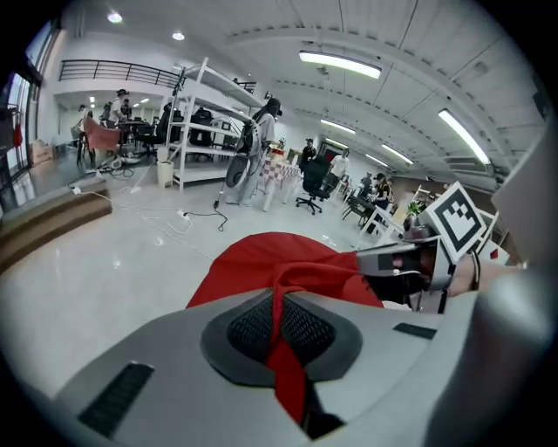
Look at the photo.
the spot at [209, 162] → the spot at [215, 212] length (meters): 1.97
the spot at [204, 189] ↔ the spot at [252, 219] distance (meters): 1.06
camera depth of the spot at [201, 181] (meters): 2.26
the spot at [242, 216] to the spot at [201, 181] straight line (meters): 1.33
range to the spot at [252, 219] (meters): 1.72
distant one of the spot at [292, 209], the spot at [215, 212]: spot at [292, 209]
